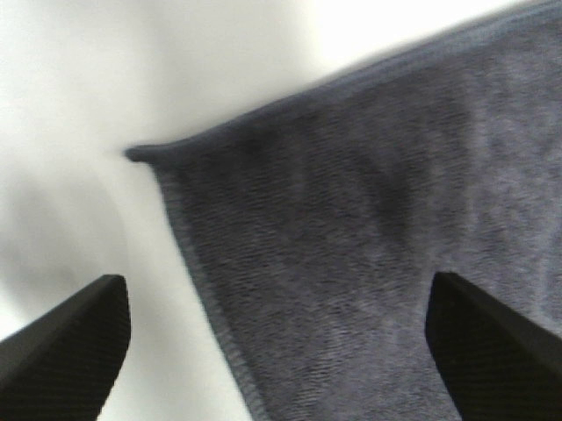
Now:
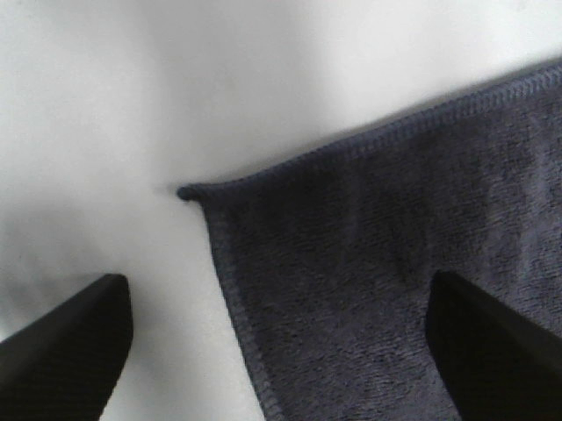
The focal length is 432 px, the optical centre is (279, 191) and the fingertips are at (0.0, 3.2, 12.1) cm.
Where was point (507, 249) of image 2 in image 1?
[453, 203]
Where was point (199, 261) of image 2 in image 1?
[155, 221]
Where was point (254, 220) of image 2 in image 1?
[203, 180]
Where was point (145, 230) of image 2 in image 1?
[99, 191]
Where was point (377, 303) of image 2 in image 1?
[330, 258]
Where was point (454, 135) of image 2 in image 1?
[392, 93]
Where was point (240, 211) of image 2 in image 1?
[189, 172]
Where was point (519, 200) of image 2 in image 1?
[460, 155]
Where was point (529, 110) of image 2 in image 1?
[465, 66]
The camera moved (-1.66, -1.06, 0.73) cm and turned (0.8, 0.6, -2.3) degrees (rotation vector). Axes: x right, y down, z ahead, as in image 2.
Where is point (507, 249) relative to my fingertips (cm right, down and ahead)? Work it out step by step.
Match in image 1: (453, 203)
Lens distortion: small
With the camera's turn undone = (453, 203) rotated by (-0.8, -0.6, 2.3) degrees = (447, 216)
Shift in x = 447 − 507 = -60 px
Pixels from centre = 447 − 279 = 168 px
Depth = (focal length × move right − pixels from centre × move ahead) ÷ shift = (432 × (-1.66) − 168 × 0.73) ÷ (-60) = (-717.12 − 122.64) ÷ (-60) = -839.76 ÷ (-60) = 14.0 cm
Right of the camera = (x − centre x) × depth ÷ focal length = (507 − 279) × 14.0 ÷ 432 = 7.4 cm
Down from the camera = (y − centre y) × depth ÷ focal length = (249 − 191) × 14.0 ÷ 432 = 1.9 cm
From the fingertips = (right, down, depth) − fingertips = (7.4, 1.9, 14.0) − (0.0, 3.2, 12.1) = (7.4, -1.3, 1.9) cm
Between the fingers? no
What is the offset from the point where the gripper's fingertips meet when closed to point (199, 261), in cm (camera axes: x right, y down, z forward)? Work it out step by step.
Match in image 1: (155, 221)
Lens distortion: small
With the camera's turn undone = (155, 221) rotated by (-0.8, -0.6, 2.3) degrees = (149, 222)
Shift in x = 149 − 199 = -50 px
Pixels from centre = 149 − 279 = -130 px
Depth = (focal length × move right − pixels from centre × move ahead) ÷ shift = (432 × (-1.66) − (-130) × 0.73) ÷ (-50) = (-717.12 − (-94.9)) ÷ (-50) = -622.22 ÷ (-50) = 12.4 cm
Right of the camera = (x − centre x) × depth ÷ focal length = (199 − 279) × 12.4 ÷ 432 = -2.3 cm
Down from the camera = (y − centre y) × depth ÷ focal length = (261 − 191) × 12.4 ÷ 432 = 2.0 cm
From the fingertips = (right, down, depth) − fingertips = (-2.3, 2.0, 12.4) − (0.0, 3.2, 12.1) = (-2.3, -1.2, 0.3) cm
Between the fingers? maybe
